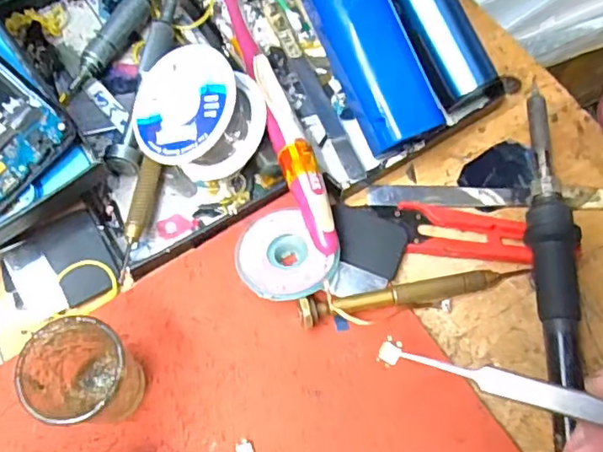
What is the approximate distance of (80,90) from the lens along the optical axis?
29.7 centimetres

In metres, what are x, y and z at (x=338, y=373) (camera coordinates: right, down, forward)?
(0.016, 0.062, 0.248)

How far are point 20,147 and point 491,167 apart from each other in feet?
0.706

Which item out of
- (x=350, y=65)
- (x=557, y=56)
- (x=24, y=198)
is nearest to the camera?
(x=24, y=198)

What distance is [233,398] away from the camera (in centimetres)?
24.4

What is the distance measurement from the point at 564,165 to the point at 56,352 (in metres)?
0.246

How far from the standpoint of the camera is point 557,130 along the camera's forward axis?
11.72 inches

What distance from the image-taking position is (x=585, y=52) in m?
0.422

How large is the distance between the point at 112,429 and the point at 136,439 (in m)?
0.011

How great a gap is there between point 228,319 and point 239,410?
0.039 m

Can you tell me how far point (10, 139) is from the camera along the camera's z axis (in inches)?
9.41

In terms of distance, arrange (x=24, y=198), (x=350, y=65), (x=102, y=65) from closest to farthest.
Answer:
1. (x=24, y=198)
2. (x=350, y=65)
3. (x=102, y=65)

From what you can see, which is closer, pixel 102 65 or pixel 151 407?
pixel 151 407

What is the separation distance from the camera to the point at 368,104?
265mm

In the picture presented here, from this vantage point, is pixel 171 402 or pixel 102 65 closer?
pixel 171 402

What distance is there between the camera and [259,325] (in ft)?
0.841

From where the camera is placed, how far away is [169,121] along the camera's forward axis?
258 mm

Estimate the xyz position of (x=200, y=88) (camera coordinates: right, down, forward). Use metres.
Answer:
(-0.044, -0.060, 0.254)

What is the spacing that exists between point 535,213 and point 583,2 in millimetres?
252

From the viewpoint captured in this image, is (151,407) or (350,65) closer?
(151,407)

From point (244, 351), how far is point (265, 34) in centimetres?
17.1

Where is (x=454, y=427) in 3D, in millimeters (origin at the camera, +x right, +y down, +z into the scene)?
(63, 83, 239)

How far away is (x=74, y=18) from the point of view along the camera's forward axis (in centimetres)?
32.0
